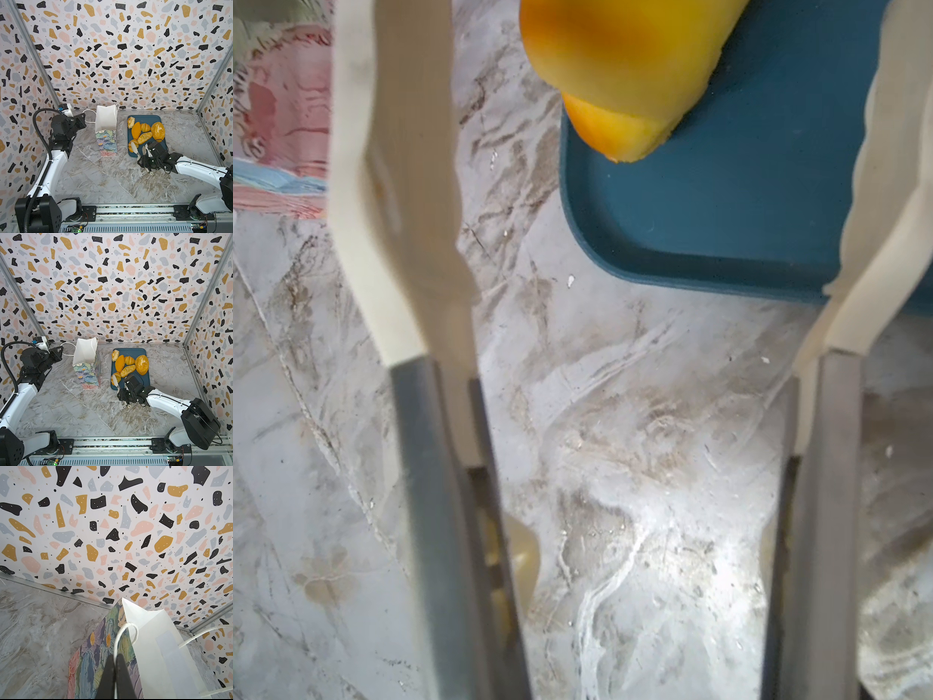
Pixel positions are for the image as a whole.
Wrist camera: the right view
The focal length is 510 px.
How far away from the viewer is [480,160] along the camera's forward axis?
211 millimetres

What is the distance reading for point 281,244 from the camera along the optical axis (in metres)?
0.30

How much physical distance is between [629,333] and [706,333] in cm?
2.9

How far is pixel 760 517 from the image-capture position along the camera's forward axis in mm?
146

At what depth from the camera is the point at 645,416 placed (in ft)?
0.55

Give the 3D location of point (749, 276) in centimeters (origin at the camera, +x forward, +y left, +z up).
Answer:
(14.1, -4.8, 2.0)

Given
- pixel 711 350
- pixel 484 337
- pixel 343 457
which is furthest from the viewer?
pixel 343 457

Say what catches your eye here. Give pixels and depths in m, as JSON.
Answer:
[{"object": "small roll", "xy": [639, 30], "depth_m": 0.114}]

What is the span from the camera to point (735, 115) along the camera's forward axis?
143 millimetres

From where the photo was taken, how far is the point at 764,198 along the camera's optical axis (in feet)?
0.46

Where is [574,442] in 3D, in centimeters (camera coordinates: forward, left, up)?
(18.7, 0.2, -3.2)

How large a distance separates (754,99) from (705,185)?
0.083 feet

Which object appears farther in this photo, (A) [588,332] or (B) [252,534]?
(B) [252,534]

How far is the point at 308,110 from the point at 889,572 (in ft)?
0.71

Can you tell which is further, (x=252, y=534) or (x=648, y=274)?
(x=252, y=534)

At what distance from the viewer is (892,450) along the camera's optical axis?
0.406 feet

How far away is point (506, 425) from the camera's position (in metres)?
0.21

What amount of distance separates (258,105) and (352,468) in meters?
0.16
